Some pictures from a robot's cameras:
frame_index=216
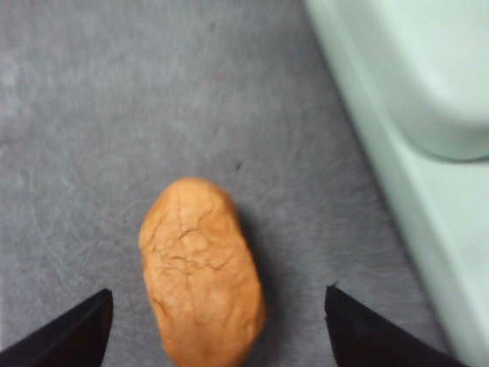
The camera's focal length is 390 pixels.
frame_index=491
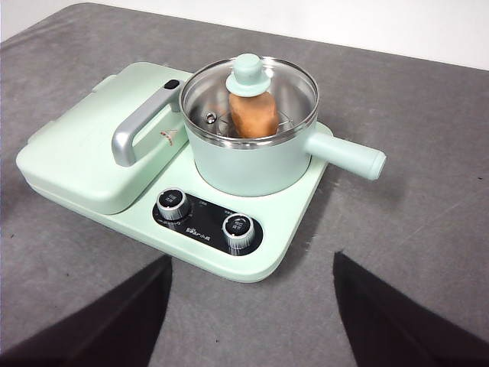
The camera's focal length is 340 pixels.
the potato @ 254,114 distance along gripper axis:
279 mm.
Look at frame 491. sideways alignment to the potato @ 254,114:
4 mm right.
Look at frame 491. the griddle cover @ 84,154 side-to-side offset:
202 mm left.
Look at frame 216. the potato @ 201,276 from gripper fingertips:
42 mm.
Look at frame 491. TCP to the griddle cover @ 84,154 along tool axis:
301 mm.
